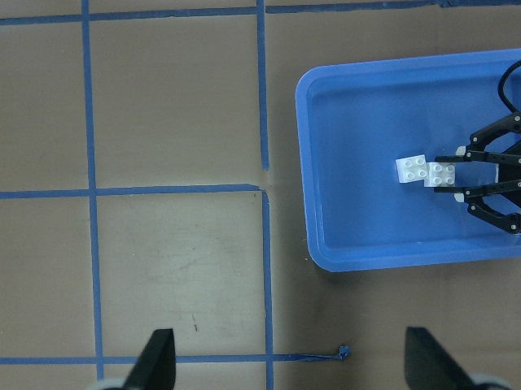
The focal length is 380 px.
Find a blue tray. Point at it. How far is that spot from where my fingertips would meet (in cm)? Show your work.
Where the fingertips would meet: at (291, 331), depth ≈ 16.0 cm
Blue tray: at (368, 114), depth ≈ 51.1 cm
Forward = object depth - fingertip depth = 51.1 - 16.0 = 35.1 cm
Right of the fingertips ≈ 13.0 cm
Down from the fingertips ≈ -16.8 cm
Distance = sqrt(forward^2 + right^2 + down^2) = sqrt(35.1^2 + 13.0^2 + (-16.8)^2) = 41.0 cm
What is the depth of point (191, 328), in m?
0.530
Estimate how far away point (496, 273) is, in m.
0.516
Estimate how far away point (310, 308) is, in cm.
52.4
